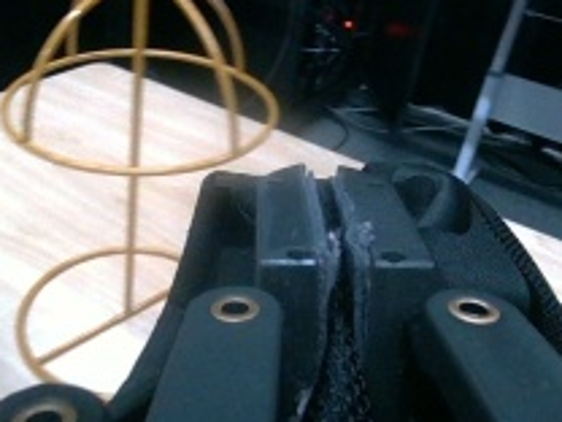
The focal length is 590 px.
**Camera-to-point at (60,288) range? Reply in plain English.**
The camera depth at the point at (60,288) is 0.458 metres.

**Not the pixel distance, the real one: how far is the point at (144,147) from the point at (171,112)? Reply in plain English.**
The real-world distance between the point at (144,147) and the point at (171,112) is approximately 0.102 metres.

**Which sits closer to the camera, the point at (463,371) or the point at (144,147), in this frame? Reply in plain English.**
Of the point at (463,371) and the point at (144,147), the one in front from the camera's view is the point at (463,371).

